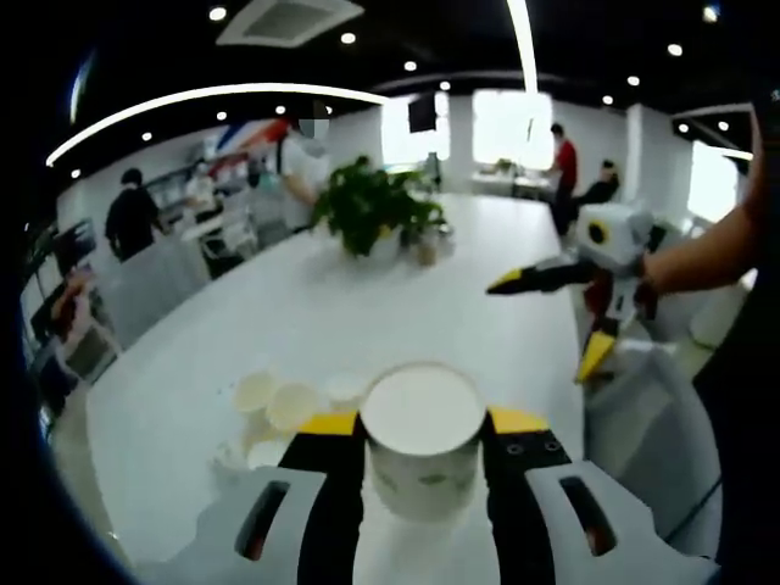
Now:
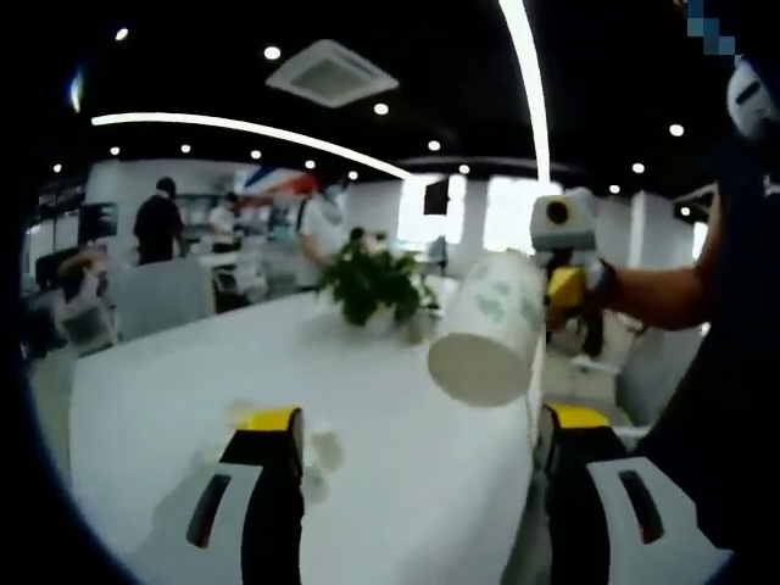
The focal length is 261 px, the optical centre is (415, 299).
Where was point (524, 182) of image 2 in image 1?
[510, 93]
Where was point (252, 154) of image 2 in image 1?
[218, 116]
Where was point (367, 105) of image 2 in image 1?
[332, 37]
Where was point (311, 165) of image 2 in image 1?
[281, 110]
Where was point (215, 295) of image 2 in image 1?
[207, 263]
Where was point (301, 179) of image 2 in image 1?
[273, 126]
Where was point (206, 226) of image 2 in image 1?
[184, 201]
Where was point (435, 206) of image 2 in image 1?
[422, 122]
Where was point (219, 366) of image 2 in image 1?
[222, 337]
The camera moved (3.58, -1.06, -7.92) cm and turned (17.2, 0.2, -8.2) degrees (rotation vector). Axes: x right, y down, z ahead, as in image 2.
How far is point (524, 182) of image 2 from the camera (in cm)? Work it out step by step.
In image 1: (510, 93)
Lens distortion: too large to triangulate
Estimated depth ~ 441.4 cm
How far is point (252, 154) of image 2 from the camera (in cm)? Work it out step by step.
In image 1: (218, 116)
Lens distortion: too large to triangulate
Estimated depth ~ 371.8 cm
